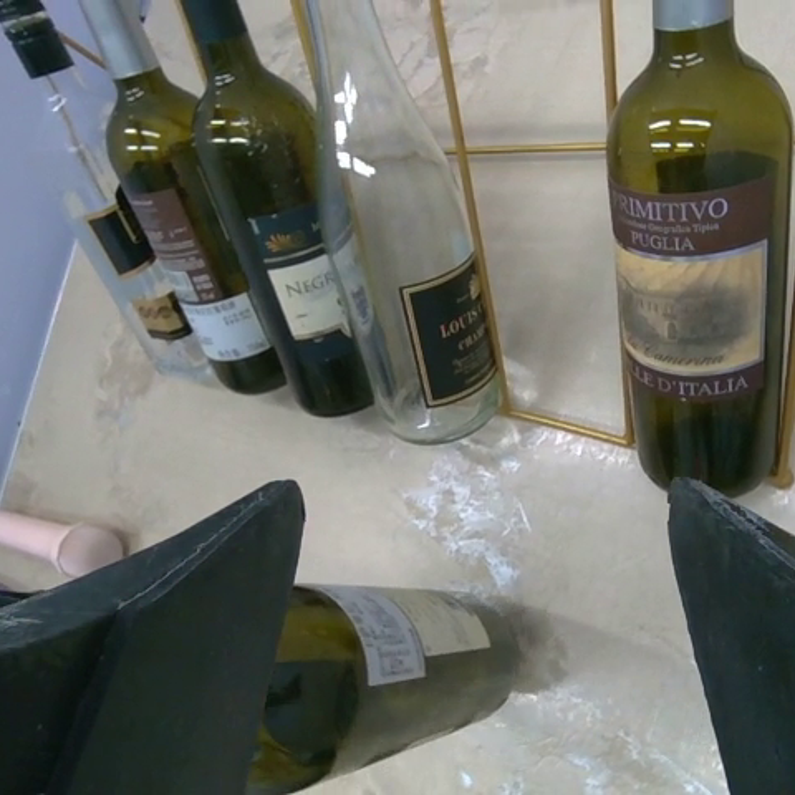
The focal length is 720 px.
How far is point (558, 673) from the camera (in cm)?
43.8
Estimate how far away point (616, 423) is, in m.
0.448
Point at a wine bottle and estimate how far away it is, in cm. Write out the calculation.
Position in the image: (699, 125)
Opposite edges: (616, 247), (787, 247)
Size in pixels = 787 - 616 = 171 px
Actual size ~ 6.9 cm
Depth = focal length * actual size / size in pixels = 720 * 6.9 / 171 = 29.1 cm
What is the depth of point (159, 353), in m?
0.573
